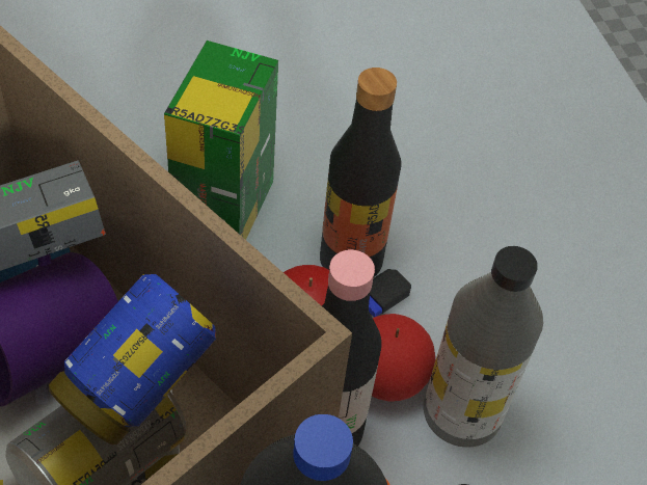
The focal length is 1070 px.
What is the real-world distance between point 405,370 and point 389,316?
0.051m

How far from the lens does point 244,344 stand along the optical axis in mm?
810

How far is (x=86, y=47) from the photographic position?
114.6cm

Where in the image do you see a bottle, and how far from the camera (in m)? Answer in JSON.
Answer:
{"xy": [364, 174], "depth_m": 0.867}

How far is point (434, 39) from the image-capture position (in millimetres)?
1189

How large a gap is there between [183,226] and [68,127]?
0.446 feet

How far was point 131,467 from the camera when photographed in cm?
75.1

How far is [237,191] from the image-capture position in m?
0.923

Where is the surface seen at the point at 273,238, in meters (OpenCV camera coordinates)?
(-0.047, -0.004, 1.010)

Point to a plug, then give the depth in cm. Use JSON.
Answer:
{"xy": [387, 291], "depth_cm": 96.7}

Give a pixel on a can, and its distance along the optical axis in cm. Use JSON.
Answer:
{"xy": [87, 460], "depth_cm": 72.9}

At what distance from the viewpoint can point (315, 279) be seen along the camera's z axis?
0.899 meters

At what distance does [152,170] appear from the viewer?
764 mm

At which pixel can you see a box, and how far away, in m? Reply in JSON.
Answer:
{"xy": [225, 132], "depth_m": 0.868}

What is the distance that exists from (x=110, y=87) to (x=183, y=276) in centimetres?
36.3

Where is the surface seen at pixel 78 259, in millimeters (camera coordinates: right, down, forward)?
(-190, 13, 829)

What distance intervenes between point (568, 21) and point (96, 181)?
630 millimetres

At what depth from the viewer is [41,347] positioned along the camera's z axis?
0.776 meters
